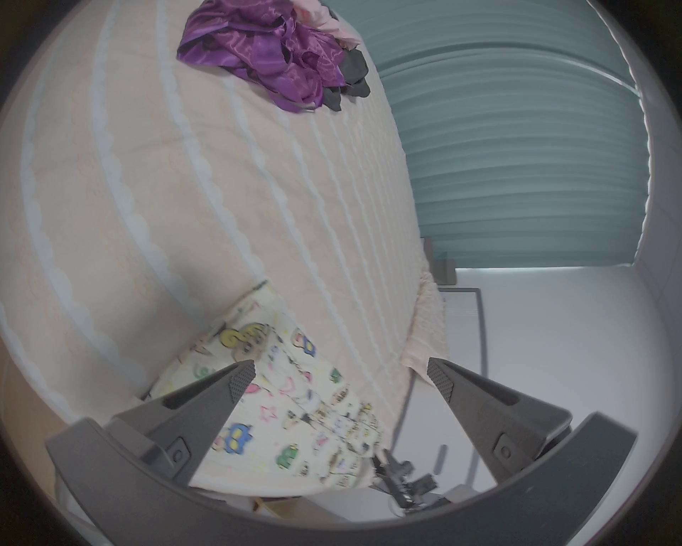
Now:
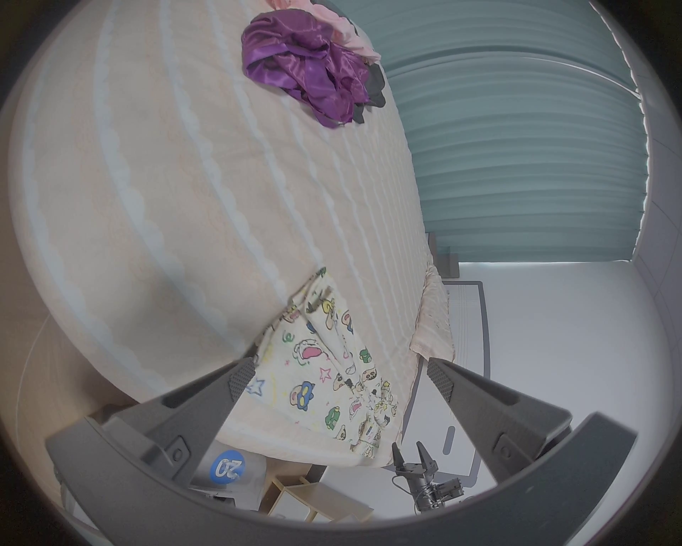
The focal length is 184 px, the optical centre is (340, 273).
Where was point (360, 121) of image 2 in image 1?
[336, 108]
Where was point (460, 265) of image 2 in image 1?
[458, 271]
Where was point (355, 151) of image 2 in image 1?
[327, 140]
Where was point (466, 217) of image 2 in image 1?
[464, 222]
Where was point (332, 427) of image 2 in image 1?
[287, 465]
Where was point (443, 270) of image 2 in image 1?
[439, 277]
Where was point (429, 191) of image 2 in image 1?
[425, 193]
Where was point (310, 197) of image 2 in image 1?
[249, 191]
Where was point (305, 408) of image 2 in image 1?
[240, 452]
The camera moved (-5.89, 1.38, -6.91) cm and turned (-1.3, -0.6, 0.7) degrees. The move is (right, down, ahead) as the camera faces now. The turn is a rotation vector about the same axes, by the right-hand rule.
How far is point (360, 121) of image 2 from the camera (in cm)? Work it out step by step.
Match in image 1: (336, 108)
Lens distortion: too large to triangulate
Depth ≈ 37.4 cm
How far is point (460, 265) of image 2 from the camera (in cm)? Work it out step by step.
Match in image 1: (458, 271)
Lens distortion: too large to triangulate
Depth ≈ 165.4 cm
